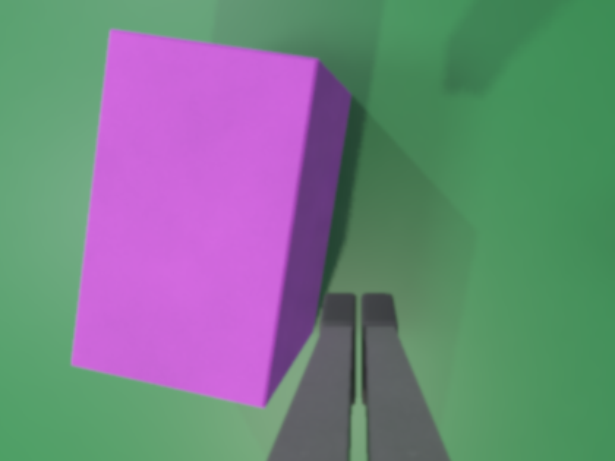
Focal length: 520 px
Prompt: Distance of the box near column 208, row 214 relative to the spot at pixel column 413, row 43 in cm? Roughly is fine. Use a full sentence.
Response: Between the spot at pixel column 413, row 43 and the box near column 208, row 214, the distance is 11 cm.

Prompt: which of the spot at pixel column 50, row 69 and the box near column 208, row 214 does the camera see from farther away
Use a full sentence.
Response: Seen from the camera, of the spot at pixel column 50, row 69 and the box near column 208, row 214 the further one is the spot at pixel column 50, row 69.

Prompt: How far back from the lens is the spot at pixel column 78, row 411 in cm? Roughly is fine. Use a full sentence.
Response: In camera coordinates, the spot at pixel column 78, row 411 has a depth of 26 cm.

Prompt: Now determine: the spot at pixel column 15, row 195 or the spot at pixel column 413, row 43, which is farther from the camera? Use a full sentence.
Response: Measured from the camera, the farther of the spot at pixel column 15, row 195 and the spot at pixel column 413, row 43 is the spot at pixel column 15, row 195.

